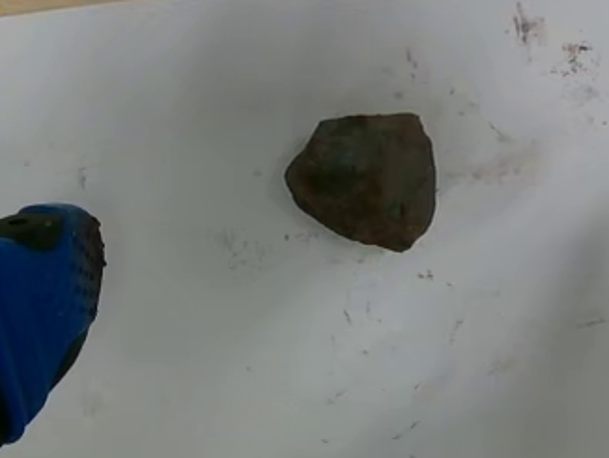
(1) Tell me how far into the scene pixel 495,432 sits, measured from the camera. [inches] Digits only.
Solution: 6.5
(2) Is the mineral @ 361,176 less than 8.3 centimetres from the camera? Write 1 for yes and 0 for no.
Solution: 0
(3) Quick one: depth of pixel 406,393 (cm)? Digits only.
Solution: 16.0
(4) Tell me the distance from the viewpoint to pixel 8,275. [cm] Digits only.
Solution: 8.9
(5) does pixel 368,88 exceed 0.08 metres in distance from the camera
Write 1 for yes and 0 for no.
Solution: 1
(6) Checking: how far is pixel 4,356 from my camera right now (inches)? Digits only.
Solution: 3.5
